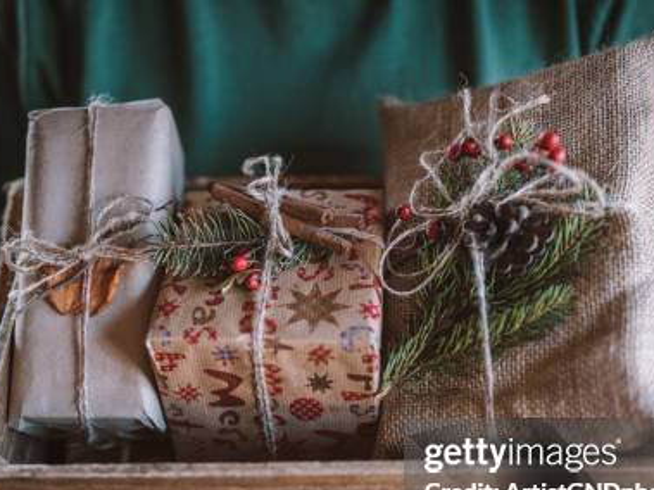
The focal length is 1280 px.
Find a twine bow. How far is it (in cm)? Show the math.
Location: (487, 188)
Edges: (408, 295), (546, 95)
Size in pixels = sqrt((546 - 408)^2 + (295 - 95)^2) = 243 px
Physical size: about 13.6 cm
Depth = focal length * physical size / size in pixels = 1280 * 13.6 / 243 = 71.6 cm
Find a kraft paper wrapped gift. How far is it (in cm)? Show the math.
Location: (68, 218)
Edges: (78, 432), (106, 104)
Size in pixels = sqrt((106 - 78)^2 + (432 - 104)^2) = 329 px
Physical size: about 19.3 cm
Depth = focal length * physical size / size in pixels = 1280 * 19.3 / 329 = 75.1 cm
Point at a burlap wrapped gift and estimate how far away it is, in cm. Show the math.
Location: (606, 282)
Edges: (537, 416), (596, 54)
Size in pixels = sqrt((596 - 537)^2 + (416 - 54)^2) = 367 px
Physical size: about 20.4 cm
Depth = focal length * physical size / size in pixels = 1280 * 20.4 / 367 = 71.1 cm
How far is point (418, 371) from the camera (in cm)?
72.5
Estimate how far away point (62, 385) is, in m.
0.73
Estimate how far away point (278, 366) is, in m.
0.72
